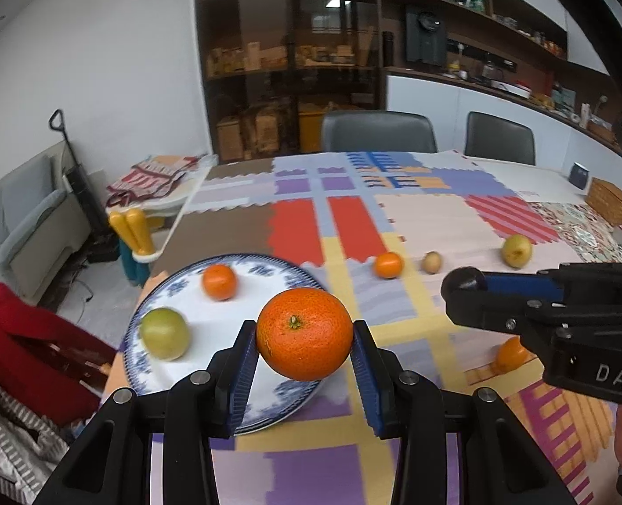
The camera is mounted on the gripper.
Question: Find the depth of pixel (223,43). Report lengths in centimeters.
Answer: From where the picture was taken, pixel (223,43) is about 99.8 centimeters away.

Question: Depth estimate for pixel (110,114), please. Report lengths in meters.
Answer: The distance between the lens and pixel (110,114) is 1.171 meters.

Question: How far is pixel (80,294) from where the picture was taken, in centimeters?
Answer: Pixel (80,294) appears at a camera distance of 124.4 centimeters.

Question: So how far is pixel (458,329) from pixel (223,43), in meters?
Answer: distance from pixel (458,329) to pixel (223,43) is roughly 1.478 meters

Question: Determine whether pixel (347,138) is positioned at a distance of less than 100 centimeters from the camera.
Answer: Yep.

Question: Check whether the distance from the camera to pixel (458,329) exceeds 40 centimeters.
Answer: Nope.

